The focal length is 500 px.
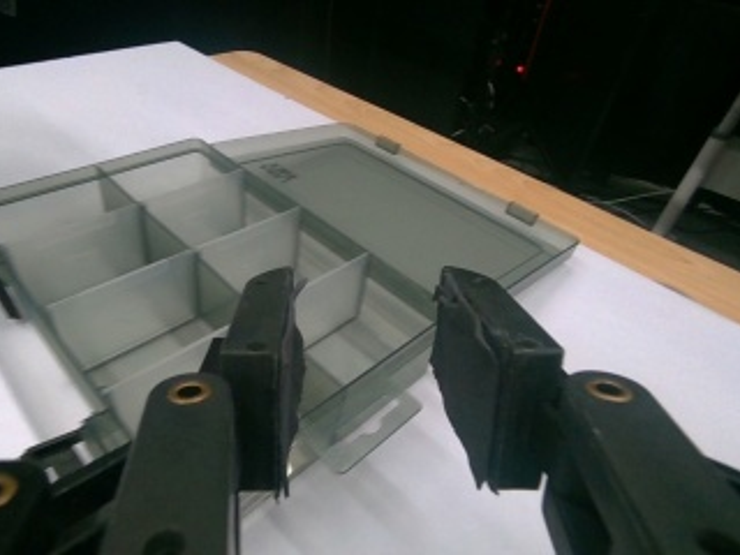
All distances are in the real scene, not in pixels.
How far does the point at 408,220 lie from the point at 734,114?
1375 millimetres

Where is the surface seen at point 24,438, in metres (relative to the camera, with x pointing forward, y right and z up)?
(0.181, -0.133, -0.062)

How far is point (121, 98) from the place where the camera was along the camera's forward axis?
42.9cm

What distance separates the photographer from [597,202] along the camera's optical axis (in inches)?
71.52

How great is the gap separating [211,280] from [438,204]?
19.2cm

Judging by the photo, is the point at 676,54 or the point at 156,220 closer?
the point at 156,220

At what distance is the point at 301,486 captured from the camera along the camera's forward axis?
0.613 ft

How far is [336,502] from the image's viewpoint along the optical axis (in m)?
0.185

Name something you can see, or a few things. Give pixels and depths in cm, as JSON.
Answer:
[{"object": "box", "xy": [135, 243], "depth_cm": 24.8}]

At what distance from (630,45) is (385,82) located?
2.211ft

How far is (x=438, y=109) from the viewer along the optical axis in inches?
61.30

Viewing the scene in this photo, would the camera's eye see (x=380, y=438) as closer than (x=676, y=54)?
Yes

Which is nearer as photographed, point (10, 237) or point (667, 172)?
point (10, 237)

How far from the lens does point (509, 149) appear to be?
2.061m

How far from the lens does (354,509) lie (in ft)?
0.603

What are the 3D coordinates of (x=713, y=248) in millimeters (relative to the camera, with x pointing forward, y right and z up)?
(1727, 1104, 94)

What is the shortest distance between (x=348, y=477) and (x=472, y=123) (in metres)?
1.757

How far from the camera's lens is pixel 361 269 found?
0.768 ft
